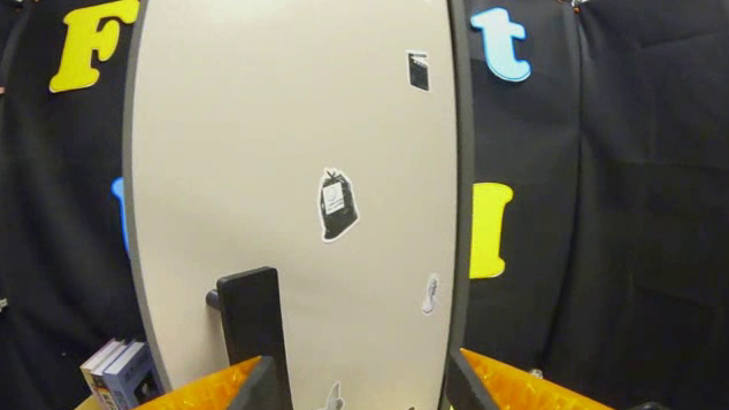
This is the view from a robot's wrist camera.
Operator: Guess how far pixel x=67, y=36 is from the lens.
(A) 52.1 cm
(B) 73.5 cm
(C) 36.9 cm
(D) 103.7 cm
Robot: B
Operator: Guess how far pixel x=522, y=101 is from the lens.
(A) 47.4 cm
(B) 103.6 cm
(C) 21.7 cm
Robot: B
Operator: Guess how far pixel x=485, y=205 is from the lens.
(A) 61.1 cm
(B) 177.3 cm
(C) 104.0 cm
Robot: C
